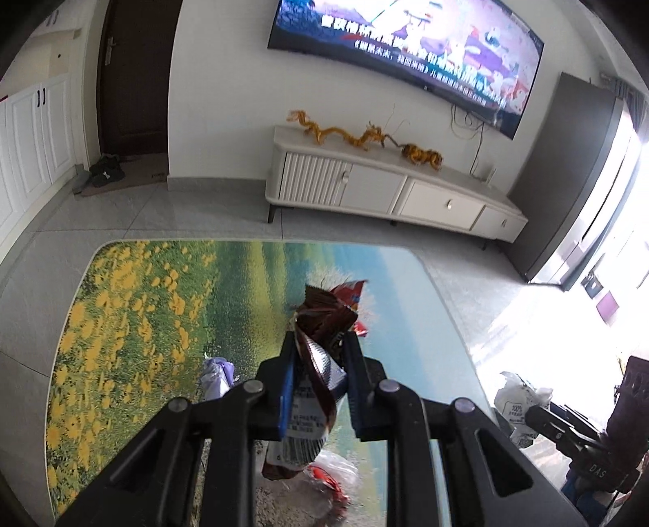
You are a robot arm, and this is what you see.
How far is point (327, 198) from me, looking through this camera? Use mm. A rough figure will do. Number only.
1140
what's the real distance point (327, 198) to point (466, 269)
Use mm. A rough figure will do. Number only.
932
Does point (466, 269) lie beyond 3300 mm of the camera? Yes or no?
no
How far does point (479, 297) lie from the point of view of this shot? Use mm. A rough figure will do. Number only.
1191
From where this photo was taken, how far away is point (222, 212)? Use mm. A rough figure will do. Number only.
1180
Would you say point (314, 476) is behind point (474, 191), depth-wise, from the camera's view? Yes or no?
no
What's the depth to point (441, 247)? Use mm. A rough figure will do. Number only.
1439
